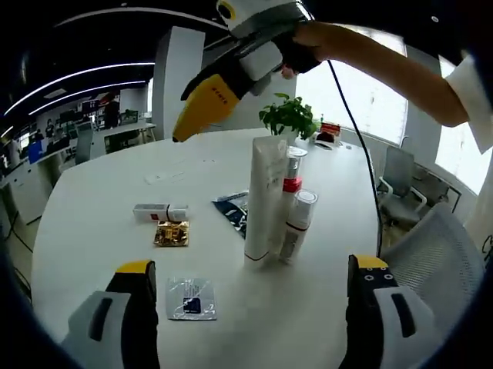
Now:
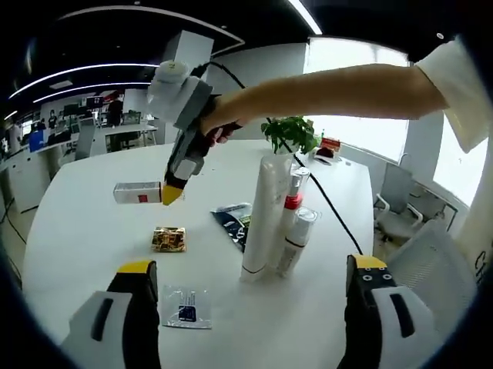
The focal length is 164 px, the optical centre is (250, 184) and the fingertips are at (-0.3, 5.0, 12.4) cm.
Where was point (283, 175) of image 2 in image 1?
[279, 157]
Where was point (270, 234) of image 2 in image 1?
[270, 218]
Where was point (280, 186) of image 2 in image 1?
[275, 168]
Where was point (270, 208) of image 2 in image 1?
[267, 191]
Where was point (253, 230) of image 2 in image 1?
[252, 215]
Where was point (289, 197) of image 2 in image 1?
[287, 180]
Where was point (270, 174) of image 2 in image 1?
[264, 155]
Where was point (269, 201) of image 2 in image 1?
[266, 184]
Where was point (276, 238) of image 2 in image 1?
[277, 222]
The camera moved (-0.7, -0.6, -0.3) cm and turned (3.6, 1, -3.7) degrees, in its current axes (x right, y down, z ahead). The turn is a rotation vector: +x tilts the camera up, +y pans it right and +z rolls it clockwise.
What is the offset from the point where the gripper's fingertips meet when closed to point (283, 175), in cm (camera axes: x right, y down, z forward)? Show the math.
In image 1: (279, 157)
Lens distortion: small
With the camera's turn undone = (279, 157) rotated by (-3.6, -1, 3.7) degrees = (277, 169)
Disparity in x = 277 - 283 = -6 px, too small to triangulate
Depth by eye ~ 16.5 cm
Right of the camera = (x - centre x) * depth / focal length = (283 - 250) * 16.5 / 164 = 3.3 cm
Down from the camera = (y - centre y) * depth / focal length = (175 - 184) * 16.5 / 164 = -0.9 cm
From the fingertips = (right, down, depth) - fingertips = (3.3, -0.9, 16.5) - (-0.3, 5.0, 12.4) = (3.6, -5.9, 4.1) cm
Between the fingers? no
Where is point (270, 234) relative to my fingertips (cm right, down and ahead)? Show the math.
In image 1: (270, 218)
Lens distortion: small
With the camera's turn undone = (270, 218) rotated by (-3.6, -1, 3.7) degrees = (265, 230)
Disparity in x = 265 - 270 = -5 px, too small to triangulate
Depth by eye ~ 18.0 cm
Right of the camera ~ 2.3 cm
Down from the camera ~ 5.7 cm
From the fingertips = (right, down, depth) - fingertips = (2.3, 5.7, 18.0) - (-0.3, 5.0, 12.4) = (2.6, 0.7, 5.6) cm
Between the fingers? no
